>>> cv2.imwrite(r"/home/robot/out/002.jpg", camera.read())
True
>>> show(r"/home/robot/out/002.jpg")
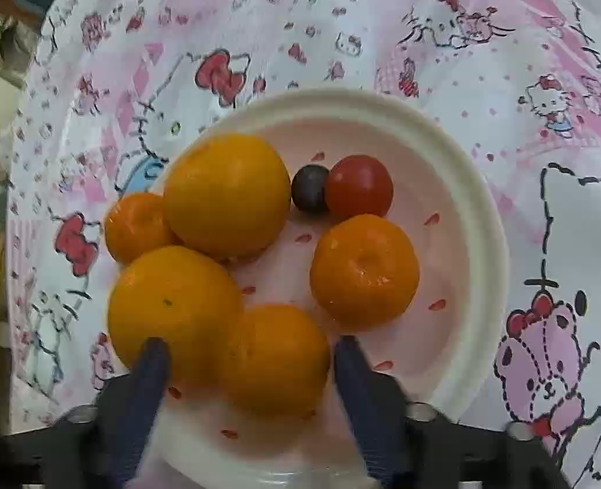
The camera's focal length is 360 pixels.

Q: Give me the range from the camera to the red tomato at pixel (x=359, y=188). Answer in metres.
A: 0.149m
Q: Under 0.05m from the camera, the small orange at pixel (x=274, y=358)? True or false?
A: false
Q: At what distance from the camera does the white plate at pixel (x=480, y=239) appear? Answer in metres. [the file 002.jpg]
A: 0.122m
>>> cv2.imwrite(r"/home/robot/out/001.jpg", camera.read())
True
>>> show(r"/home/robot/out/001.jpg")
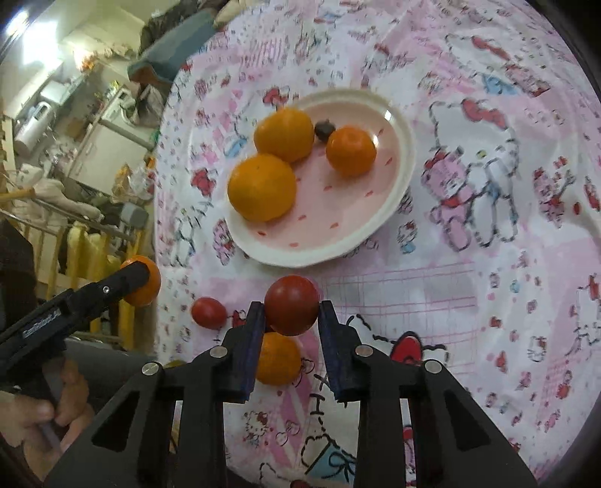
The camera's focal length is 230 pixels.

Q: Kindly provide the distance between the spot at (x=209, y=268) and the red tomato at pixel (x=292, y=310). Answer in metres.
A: 0.163m
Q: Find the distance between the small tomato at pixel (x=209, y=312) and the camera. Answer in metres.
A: 0.211m
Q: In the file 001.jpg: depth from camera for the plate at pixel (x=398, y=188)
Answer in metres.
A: 0.144m
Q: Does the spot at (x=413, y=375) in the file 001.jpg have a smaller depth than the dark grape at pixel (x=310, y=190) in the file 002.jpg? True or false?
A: true
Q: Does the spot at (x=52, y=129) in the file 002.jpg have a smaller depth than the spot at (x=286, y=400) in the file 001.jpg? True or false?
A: false
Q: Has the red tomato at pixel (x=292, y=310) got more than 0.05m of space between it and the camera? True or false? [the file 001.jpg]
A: true
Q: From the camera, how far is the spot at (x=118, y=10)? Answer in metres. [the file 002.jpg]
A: 0.295m
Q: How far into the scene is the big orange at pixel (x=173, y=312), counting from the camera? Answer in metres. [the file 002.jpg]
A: 0.135m
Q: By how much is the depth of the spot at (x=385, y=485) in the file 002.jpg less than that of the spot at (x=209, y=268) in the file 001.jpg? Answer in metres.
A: 0.180m
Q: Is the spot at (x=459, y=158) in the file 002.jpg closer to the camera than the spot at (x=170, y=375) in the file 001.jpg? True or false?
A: false
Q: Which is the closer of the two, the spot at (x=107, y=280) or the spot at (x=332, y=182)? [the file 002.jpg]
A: the spot at (x=332, y=182)
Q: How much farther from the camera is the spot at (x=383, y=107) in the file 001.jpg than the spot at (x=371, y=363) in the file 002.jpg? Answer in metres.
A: 0.024m
